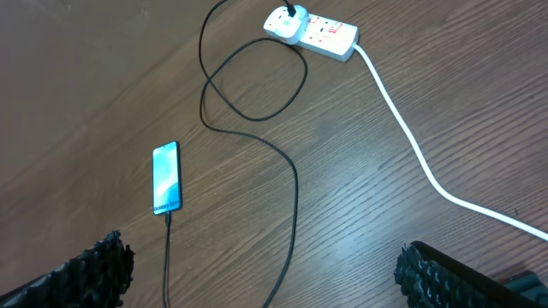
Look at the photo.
Camera distance of the phone seen at (x=166, y=155)? Roughly is fine.
~63 cm
How long is the phone seen at (x=166, y=155), as best you can tell? Roughly is fine.
~16 cm
